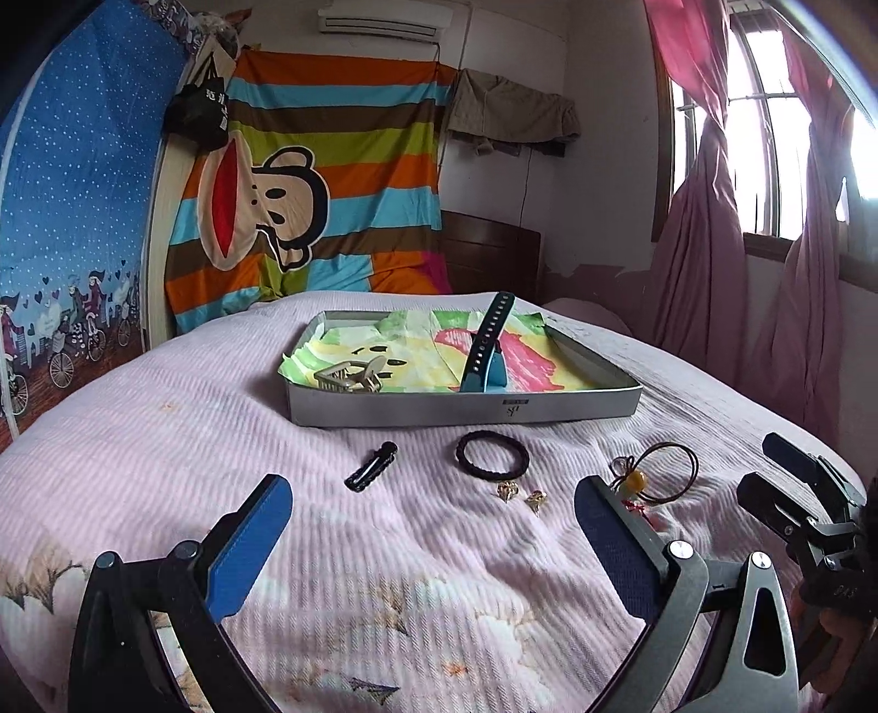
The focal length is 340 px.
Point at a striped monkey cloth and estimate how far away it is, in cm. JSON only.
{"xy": [308, 203], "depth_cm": 137.7}
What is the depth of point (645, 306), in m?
1.103
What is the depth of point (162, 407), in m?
0.178
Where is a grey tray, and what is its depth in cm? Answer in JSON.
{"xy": [467, 409], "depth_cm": 26.8}
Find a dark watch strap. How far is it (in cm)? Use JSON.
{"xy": [486, 343], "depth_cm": 27.0}
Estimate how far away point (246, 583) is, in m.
0.068
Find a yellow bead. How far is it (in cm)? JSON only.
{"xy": [635, 482], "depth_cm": 22.4}
